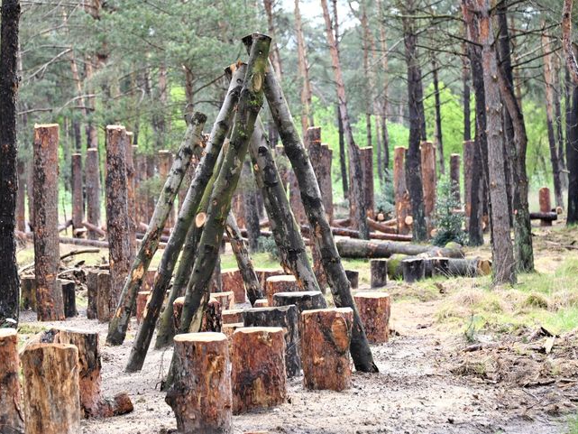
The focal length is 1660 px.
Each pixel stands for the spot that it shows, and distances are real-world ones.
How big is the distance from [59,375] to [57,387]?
0.21 feet

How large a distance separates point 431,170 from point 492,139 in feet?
69.9

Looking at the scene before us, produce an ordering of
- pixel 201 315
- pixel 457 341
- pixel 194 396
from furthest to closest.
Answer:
1. pixel 457 341
2. pixel 201 315
3. pixel 194 396

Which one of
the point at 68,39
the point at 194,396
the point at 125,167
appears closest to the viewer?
the point at 194,396

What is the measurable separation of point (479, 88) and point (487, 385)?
812 inches

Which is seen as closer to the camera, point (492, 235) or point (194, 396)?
point (194, 396)

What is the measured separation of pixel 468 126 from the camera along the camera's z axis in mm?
53010

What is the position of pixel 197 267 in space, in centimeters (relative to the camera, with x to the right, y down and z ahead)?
(-69, 38, 1250)

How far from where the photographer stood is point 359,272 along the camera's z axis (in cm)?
2776

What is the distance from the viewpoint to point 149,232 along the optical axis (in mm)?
15709

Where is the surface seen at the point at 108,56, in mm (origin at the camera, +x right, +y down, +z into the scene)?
(-5522, -4915, 50888)

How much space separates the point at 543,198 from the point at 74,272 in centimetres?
2094

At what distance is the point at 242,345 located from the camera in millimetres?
10471

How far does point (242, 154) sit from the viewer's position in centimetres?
1258

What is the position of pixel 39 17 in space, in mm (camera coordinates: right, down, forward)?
(-7884, -6290, 52466)

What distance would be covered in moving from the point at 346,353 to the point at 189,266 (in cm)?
269

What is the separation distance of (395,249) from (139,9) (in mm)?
10761

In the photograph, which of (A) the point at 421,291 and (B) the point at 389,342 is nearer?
(B) the point at 389,342

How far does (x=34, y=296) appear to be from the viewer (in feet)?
75.2

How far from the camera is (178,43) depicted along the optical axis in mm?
37207

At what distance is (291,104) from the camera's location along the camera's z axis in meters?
48.2

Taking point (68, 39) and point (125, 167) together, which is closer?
point (125, 167)

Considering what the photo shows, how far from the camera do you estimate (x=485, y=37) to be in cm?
2161
